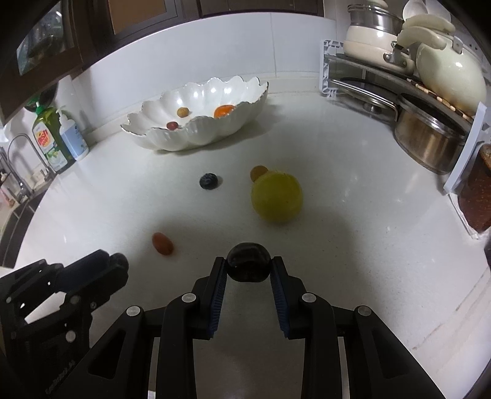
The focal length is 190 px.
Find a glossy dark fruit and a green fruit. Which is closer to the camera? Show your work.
Glossy dark fruit: pixel (248, 263), depth ≈ 11.2 cm
Green fruit: pixel (276, 197), depth ≈ 15.5 cm
Depths: 11.2 < 15.5
Answer: glossy dark fruit
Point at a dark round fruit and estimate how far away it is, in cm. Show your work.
Pixel: (208, 182)
Endpoints: (199, 181), (218, 181)
Apparent span = 218 − 199 = 19 px
Physical span ≈ 2.3 cm
Distance from the camera = focal length × physical span ÷ apparent span = 190 × 2.3 ÷ 19 = 23.0 cm
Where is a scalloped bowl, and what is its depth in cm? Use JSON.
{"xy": [198, 129], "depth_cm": 22.5}
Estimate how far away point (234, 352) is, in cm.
11.4
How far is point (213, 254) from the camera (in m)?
0.170
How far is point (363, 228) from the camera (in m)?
0.168
